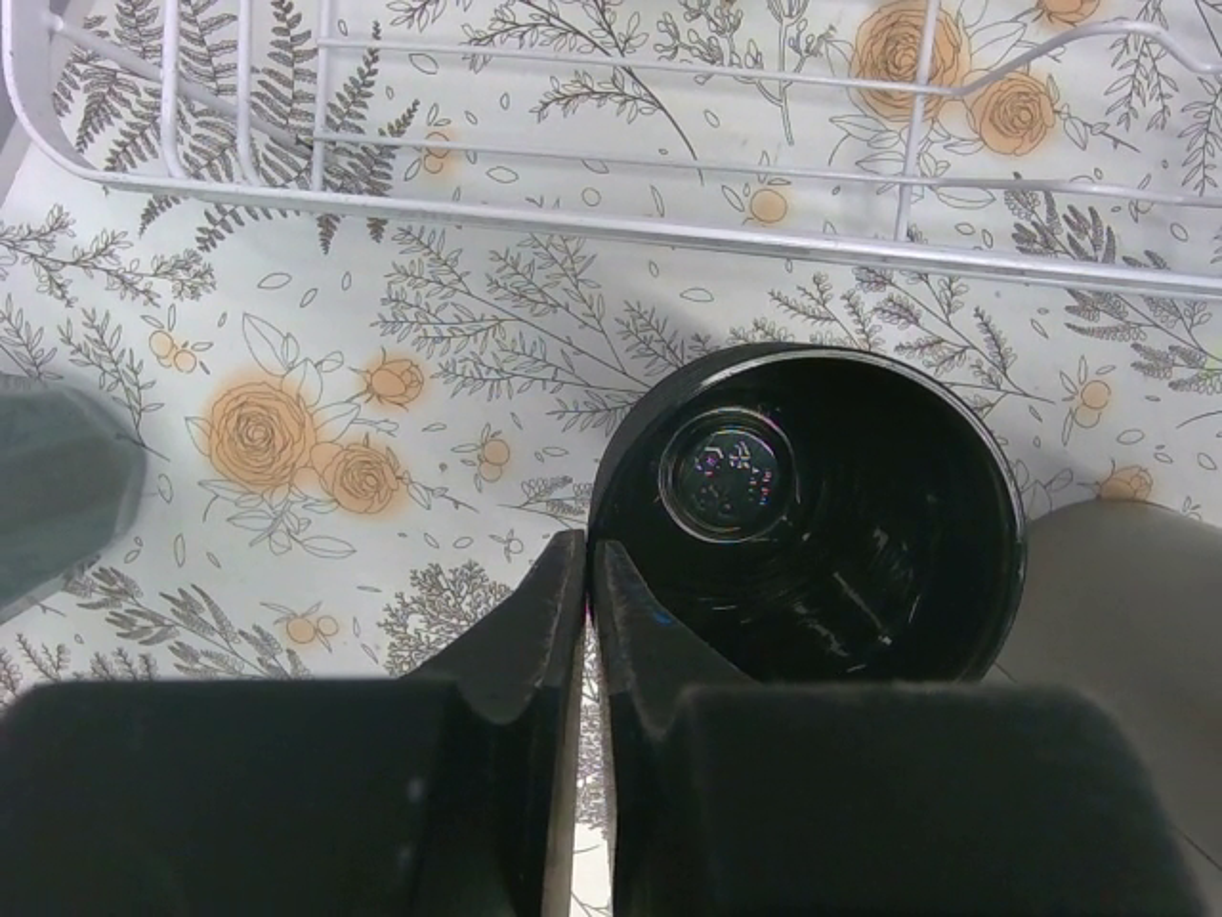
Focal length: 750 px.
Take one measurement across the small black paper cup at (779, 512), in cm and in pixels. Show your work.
True span ≈ 8.6 cm
Opposite edges: (592, 512), (1020, 512)
Apparent span = 1020 - 592 = 428 px
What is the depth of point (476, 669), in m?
0.081
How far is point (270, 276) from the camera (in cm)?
27.0
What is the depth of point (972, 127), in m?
0.255
